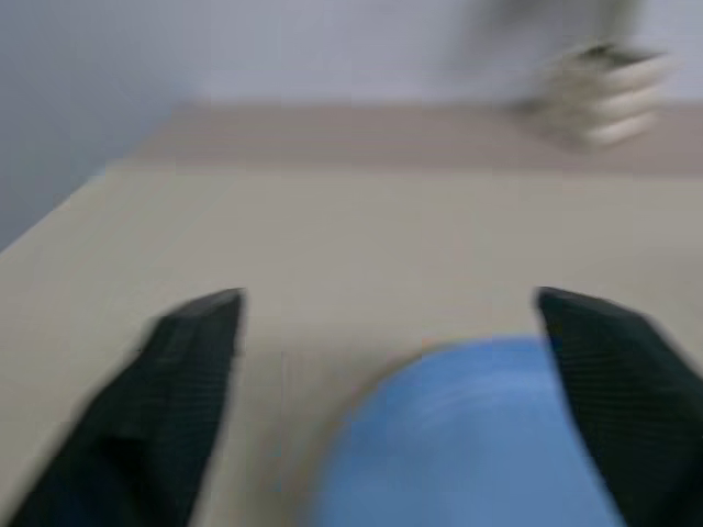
Query: Determine the distance from the point at column 395, row 403 to the point at column 435, row 435. Answer in millimetres. Answer in JSON.
Result: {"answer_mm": 21}
Query: I need to know which is nearer the camera, the point at column 395, row 403 or the point at column 580, row 324. Answer in JSON.
Result: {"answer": "point at column 580, row 324"}
Query: Report the depth value at the point at column 587, row 113. Answer in millimetres. Answer in JSON.
Result: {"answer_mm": 434}
